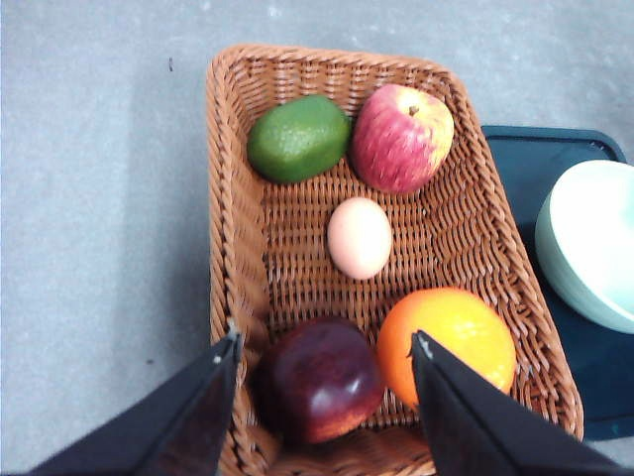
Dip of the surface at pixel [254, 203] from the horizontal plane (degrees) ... 64
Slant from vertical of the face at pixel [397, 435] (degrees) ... 22
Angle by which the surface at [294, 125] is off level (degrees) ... 16
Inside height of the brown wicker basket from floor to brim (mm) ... 54
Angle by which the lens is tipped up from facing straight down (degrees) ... 30
